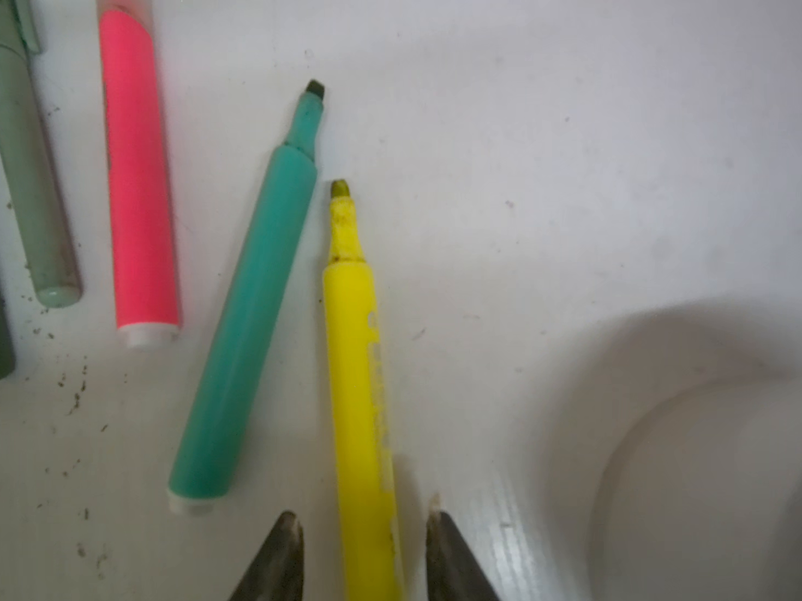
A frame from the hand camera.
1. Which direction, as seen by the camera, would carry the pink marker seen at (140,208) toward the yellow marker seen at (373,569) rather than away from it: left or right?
Right.
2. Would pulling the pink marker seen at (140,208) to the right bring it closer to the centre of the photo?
Yes.
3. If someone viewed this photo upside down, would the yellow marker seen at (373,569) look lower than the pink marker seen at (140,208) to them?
No.
